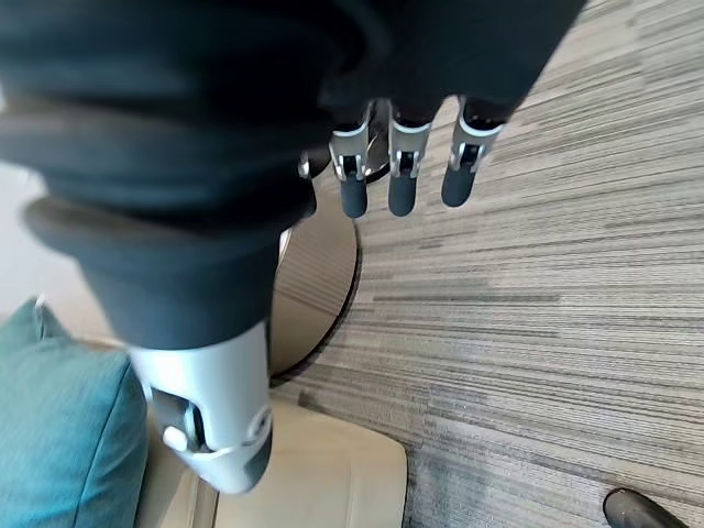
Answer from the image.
Comparing the spot at pixel (74,372) with the spot at pixel (349,338), the nearer to the camera is the spot at pixel (74,372).
In camera coordinates, the spot at pixel (122,425) has a depth of 26.3cm.
Of the spot at pixel (330,300) and the spot at pixel (547,224), the lower depth value goes to the spot at pixel (547,224).
Relative to the camera, the spot at pixel (652,89) sits at a depth of 60.7cm.
The z-distance from the camera to the spot at pixel (560,317) is 57.9cm.
